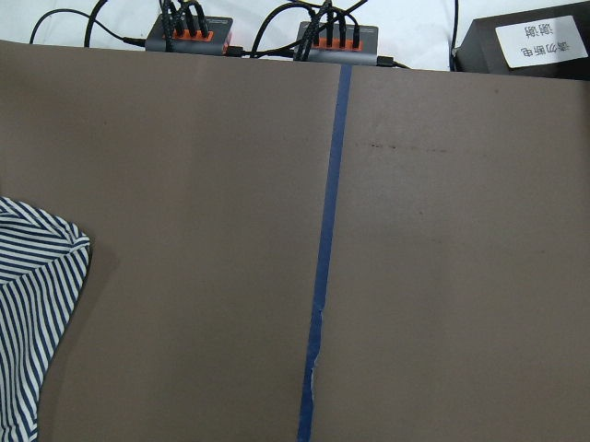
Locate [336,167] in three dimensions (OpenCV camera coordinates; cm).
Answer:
(3.5, -4.6, 37.2)

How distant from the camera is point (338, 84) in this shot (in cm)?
39.1

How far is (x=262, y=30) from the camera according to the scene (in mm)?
455

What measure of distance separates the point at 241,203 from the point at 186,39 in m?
0.246

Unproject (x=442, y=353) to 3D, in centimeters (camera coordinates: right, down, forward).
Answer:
(11.3, 10.4, 33.0)

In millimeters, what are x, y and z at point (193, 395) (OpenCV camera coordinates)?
(-80, 138, 333)

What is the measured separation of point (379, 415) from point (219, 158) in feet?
0.815

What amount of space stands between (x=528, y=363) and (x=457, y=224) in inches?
4.65

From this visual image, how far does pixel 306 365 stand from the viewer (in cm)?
33.4

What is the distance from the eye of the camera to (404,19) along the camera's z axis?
1.715 feet

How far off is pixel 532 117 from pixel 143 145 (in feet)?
1.139

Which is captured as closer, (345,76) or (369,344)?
(369,344)

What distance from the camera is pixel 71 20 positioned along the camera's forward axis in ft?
1.808

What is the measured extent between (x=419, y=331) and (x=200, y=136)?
0.252 m

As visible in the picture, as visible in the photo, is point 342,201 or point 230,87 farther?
point 230,87

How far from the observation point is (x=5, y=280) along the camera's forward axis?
365mm

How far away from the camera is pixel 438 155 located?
369 mm

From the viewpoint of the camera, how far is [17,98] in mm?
408

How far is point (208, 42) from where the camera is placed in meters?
0.493

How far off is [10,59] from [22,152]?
103mm

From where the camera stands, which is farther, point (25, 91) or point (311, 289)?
point (25, 91)
